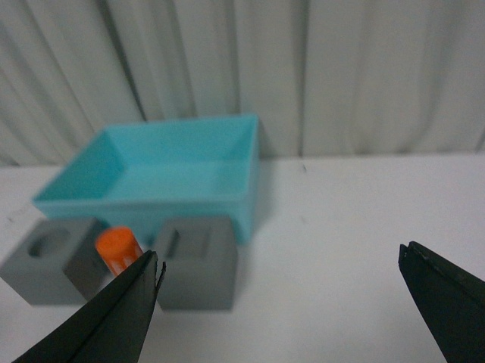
Compared with the jaws, is the square-recess cube at x=198, y=249 on the left or the right? Left.
Tell me how far into the scene the square-recess cube at x=198, y=249 sits, measured from the camera. Around 0.365 meters.
